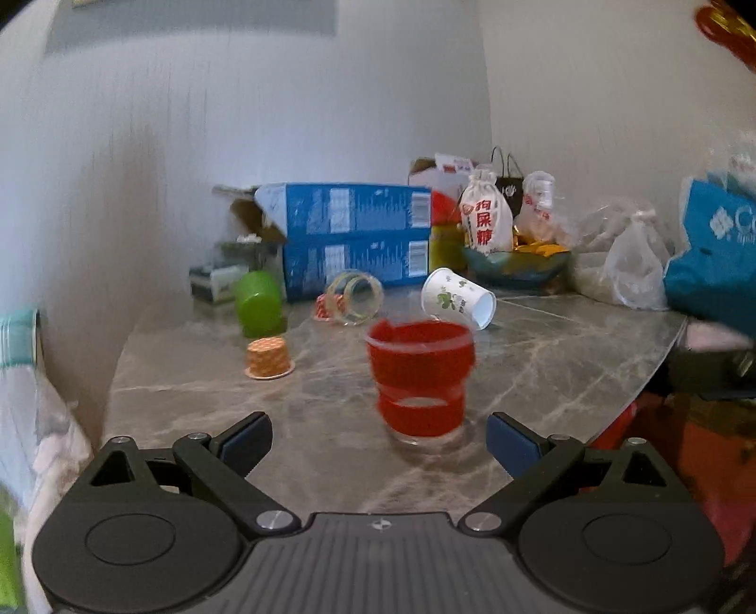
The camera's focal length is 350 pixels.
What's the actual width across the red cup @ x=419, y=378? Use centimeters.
5.5

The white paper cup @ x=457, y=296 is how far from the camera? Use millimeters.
417

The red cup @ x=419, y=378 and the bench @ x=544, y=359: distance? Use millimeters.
207

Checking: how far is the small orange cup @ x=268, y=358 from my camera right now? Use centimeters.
31.3

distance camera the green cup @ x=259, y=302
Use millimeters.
420

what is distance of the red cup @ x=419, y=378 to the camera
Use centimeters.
19.4

